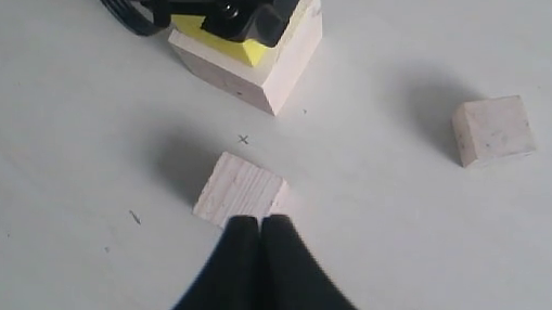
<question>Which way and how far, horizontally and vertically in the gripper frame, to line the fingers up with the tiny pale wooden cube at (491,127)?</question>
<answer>right 16.2 centimetres; down 6.6 centimetres</answer>
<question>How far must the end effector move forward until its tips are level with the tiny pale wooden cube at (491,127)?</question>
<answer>23.3 centimetres</answer>
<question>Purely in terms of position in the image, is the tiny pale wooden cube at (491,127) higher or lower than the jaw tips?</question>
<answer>higher</answer>
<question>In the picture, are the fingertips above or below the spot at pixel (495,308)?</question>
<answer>above</answer>
